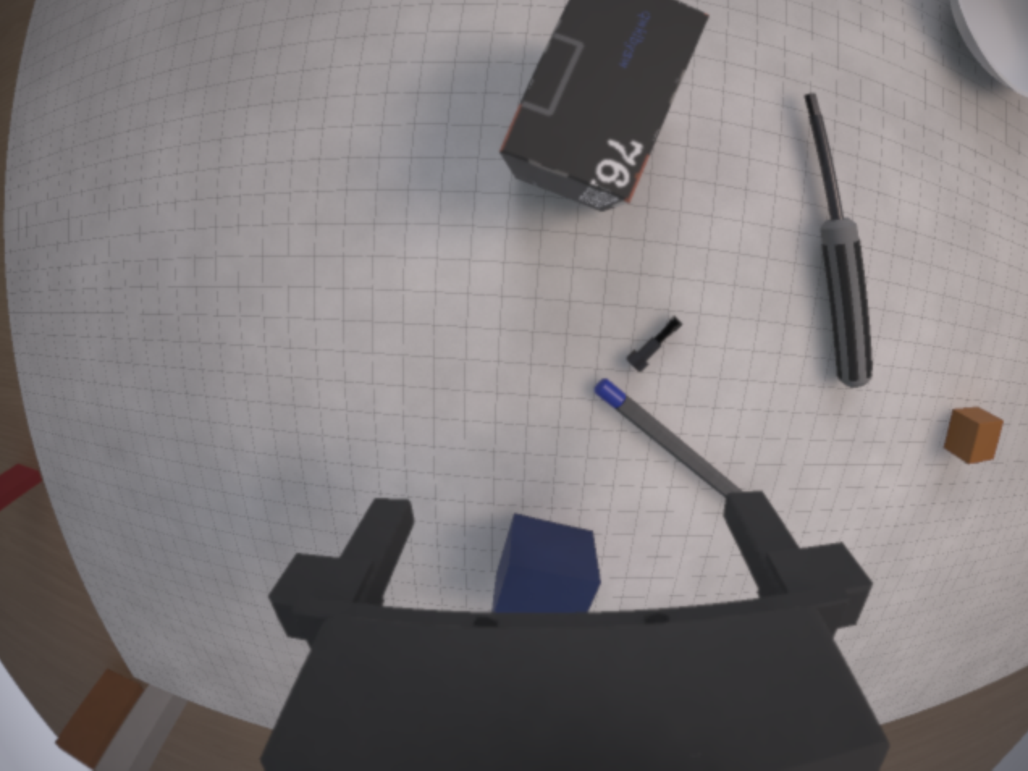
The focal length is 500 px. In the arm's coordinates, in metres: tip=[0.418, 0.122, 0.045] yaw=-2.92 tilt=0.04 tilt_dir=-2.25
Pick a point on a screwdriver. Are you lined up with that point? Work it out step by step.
Screwdriver: at (842, 269)
Where the gripper would land: (561, 422)
Error right in the image ≈ 0.121 m
Error up in the image ≈ 0.072 m
Image right, in the arm's axes = (cos(yaw), sin(yaw)) = (cos(-2.92), sin(-2.92)) = (-0.976, -0.220)
Image up, in the arm's axes = (-sin(yaw), cos(yaw)) = (0.220, -0.976)
Move = error right * image right + error up * image up = 0.121 * (-0.976, -0.220) + 0.072 * (0.220, -0.976) = (-0.102, -0.097) m
New position = tip + move = (0.418, 0.122) + (-0.102, -0.097) = (0.316, 0.025) m
Distance to move = sqrt((-0.102)^2 + (-0.097)^2) = 0.141 m
Lined up (within 0.02 m)? 0.141 >= 0.02, so no
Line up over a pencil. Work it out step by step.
Pencil: at (663, 437)
Where the gripper would land: (561, 422)
Error right in the image ≈ 0.045 m
Error up in the image ≈ -0.005 m
Image right, in the arm's axes = (cos(yaw), sin(yaw)) = (cos(-2.92), sin(-2.92)) = (-0.976, -0.220)
Image up, in the arm's axes = (-sin(yaw), cos(yaw)) = (0.220, -0.976)
Move = error right * image right + error up * image up = 0.045 * (-0.976, -0.220) + (-0.005) * (0.220, -0.976) = (-0.045, -0.005) m
New position = tip + move = (0.418, 0.122) + (-0.045, -0.005) = (0.373, 0.117) m
Distance to move = sqrt((-0.045)^2 + (-0.005)^2) = 0.045 m
Lined up before moving (within 0.02 m)? 0.045 >= 0.02, so no
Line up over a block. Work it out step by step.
Block: at (547, 568)
Where the gripper would land: (561, 422)
Error right in the image ≈ -0.008 m
Error up in the image ≈ -0.050 m
Image right, in the arm's axes = (cos(yaw), sin(yaw)) = (cos(-2.92), sin(-2.92)) = (-0.976, -0.220)
Image up, in the arm's axes = (-sin(yaw), cos(yaw)) = (0.220, -0.976)
Move = error right * image right + error up * image up = -0.008 * (-0.976, -0.220) + (-0.050) * (0.220, -0.976) = (-0.003, 0.051) m
New position = tip + move = (0.418, 0.122) + (-0.003, 0.051) = (0.415, 0.173) m
Distance to move = sqrt((-0.003)^2 + 0.051^2) = 0.051 m
Lined up before moving (within 0.02 m)? 0.051 >= 0.02, so no
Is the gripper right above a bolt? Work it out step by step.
Bolt: at (652, 345)
Where the gripper would land: (561, 422)
Error right in the image ≈ 0.038 m
Error up in the image ≈ 0.037 m
Image right, in the arm's axes = (cos(yaw), sin(yaw)) = (cos(-2.92), sin(-2.92)) = (-0.976, -0.220)
Image up, in the arm's axes = (-sin(yaw), cos(yaw)) = (0.220, -0.976)
Move = error right * image right + error up * image up = 0.038 * (-0.976, -0.220) + 0.037 * (0.220, -0.976) = (-0.029, -0.044) m
New position = tip + move = (0.418, 0.122) + (-0.029, -0.044) = (0.389, 0.078) m
Distance to move = sqrt((-0.029)^2 + (-0.044)^2) = 0.053 m
Lined up (within 0.02 m)? 0.053 >= 0.02, so no
